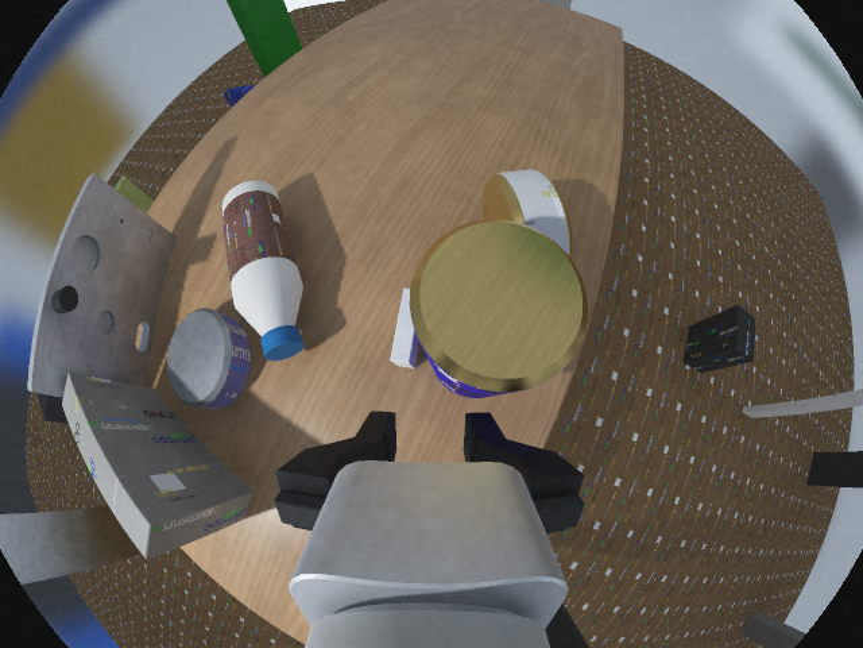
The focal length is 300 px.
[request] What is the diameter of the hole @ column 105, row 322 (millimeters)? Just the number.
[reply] 23
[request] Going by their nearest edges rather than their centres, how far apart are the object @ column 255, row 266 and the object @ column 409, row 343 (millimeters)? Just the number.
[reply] 65
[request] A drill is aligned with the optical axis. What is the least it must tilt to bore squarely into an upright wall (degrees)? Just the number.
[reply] 75
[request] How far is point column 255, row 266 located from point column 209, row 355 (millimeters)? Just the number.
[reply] 83
